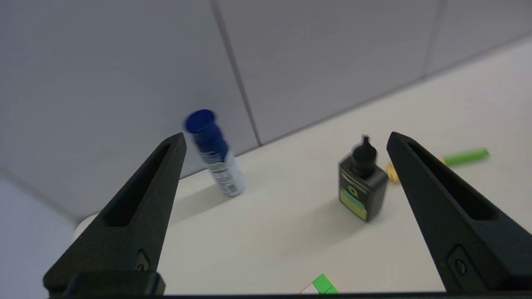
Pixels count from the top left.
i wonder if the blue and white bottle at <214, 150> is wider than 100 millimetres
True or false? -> false
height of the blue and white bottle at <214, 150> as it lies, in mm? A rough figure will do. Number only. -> 182
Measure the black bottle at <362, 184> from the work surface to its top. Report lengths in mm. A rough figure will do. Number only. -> 144
